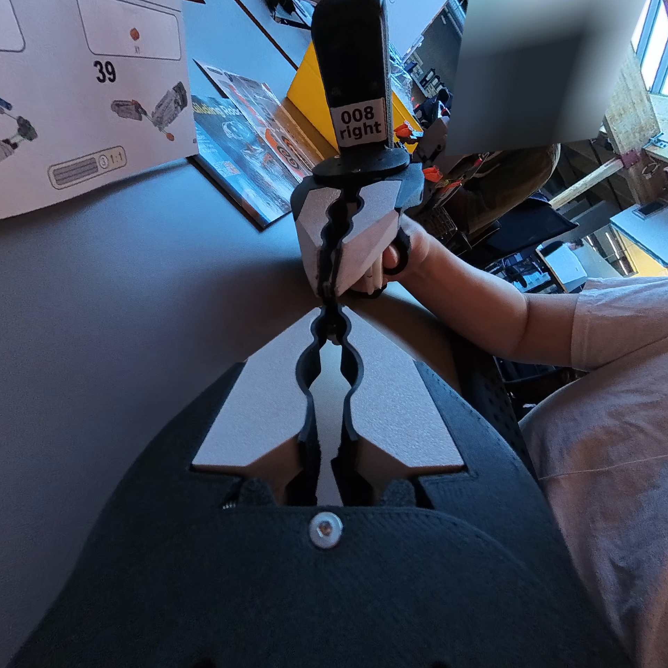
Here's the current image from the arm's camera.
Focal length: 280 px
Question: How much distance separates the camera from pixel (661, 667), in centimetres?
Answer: The depth is 21.0cm.

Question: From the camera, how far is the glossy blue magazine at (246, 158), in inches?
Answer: I'd estimate 10.0in.

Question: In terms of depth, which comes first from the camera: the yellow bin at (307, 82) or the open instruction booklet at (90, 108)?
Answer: Closer: the open instruction booklet

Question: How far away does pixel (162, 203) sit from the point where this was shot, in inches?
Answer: It's 6.7in away.

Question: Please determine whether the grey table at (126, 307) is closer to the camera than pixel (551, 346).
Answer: yep

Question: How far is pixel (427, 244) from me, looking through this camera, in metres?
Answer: Around 0.244m.

